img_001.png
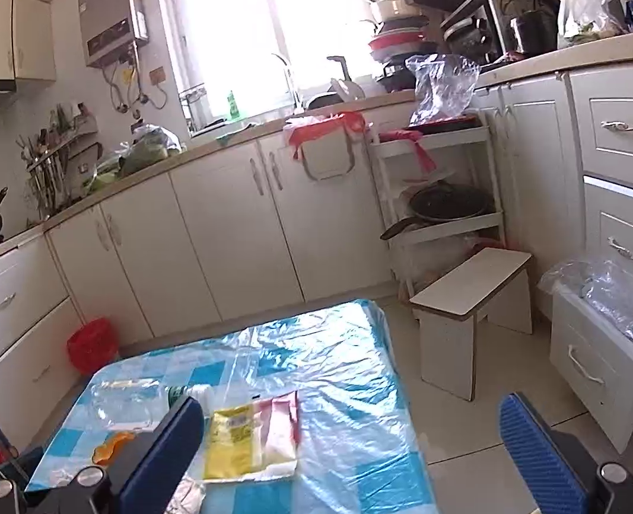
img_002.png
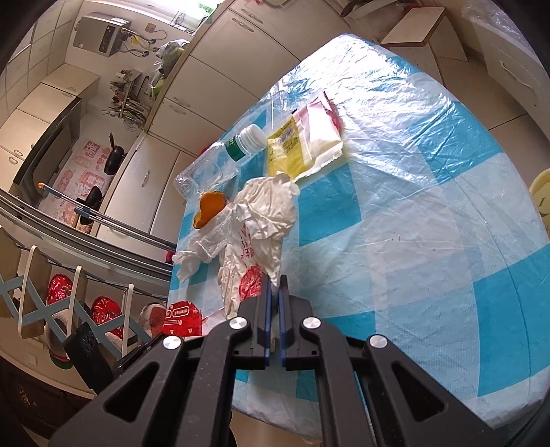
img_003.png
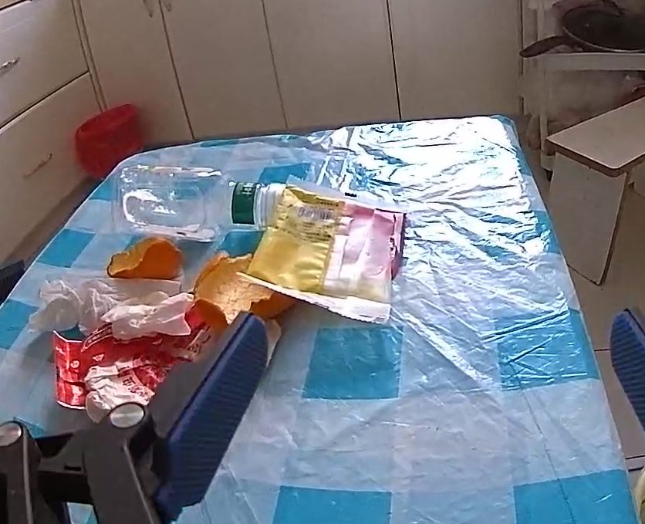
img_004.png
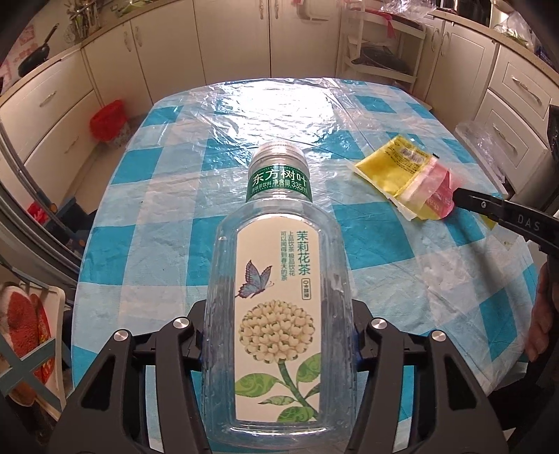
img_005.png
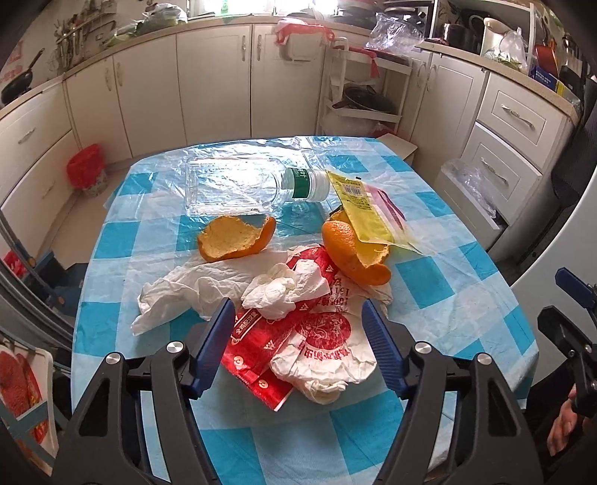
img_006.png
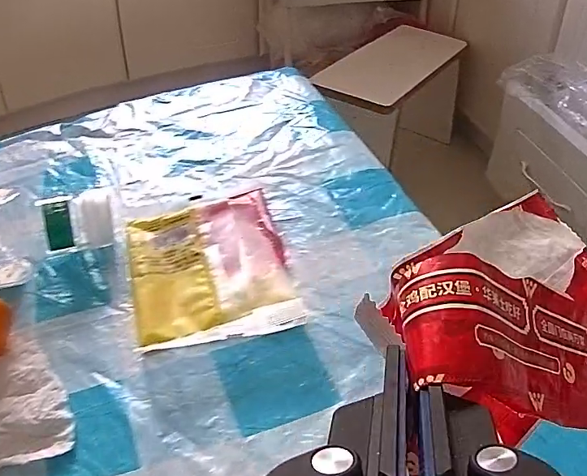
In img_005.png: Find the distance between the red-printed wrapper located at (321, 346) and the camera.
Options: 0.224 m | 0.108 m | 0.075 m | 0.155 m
0.155 m
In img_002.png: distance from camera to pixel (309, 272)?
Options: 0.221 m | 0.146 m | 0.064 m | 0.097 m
0.146 m
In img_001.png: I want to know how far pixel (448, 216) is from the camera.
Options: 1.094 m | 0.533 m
1.094 m
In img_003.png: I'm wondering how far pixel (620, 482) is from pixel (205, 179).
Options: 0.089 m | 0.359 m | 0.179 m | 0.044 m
0.359 m
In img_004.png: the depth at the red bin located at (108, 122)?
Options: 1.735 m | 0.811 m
0.811 m
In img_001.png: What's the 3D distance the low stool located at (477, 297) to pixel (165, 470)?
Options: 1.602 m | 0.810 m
0.810 m
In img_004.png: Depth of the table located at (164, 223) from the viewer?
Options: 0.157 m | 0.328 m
0.157 m
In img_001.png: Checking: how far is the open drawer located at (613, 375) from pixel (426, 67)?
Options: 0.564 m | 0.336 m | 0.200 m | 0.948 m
0.948 m
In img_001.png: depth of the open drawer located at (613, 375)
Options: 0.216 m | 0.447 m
0.447 m
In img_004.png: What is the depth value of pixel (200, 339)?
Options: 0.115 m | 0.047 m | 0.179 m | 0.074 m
0.074 m
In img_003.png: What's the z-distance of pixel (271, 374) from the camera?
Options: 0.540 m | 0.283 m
0.283 m
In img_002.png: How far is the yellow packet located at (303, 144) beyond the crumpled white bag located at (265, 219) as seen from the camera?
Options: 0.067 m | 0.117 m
0.067 m
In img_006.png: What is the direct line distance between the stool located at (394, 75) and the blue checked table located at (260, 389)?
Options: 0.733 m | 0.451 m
0.733 m
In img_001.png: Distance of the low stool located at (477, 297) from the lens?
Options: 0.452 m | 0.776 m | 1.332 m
0.776 m
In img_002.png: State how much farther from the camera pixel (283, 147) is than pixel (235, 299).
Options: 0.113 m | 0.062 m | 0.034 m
0.062 m
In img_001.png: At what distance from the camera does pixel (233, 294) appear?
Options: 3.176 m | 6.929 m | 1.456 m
1.456 m
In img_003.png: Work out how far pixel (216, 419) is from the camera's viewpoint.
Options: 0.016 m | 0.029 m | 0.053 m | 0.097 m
0.097 m
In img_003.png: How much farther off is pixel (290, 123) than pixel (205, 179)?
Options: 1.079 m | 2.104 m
1.079 m
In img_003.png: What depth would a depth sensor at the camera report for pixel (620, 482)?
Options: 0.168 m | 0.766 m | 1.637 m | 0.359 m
0.168 m
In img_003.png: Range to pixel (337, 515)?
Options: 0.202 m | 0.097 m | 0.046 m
0.202 m
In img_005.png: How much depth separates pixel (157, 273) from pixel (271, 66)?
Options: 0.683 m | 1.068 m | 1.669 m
0.683 m
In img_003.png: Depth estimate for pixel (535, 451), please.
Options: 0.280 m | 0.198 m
0.198 m
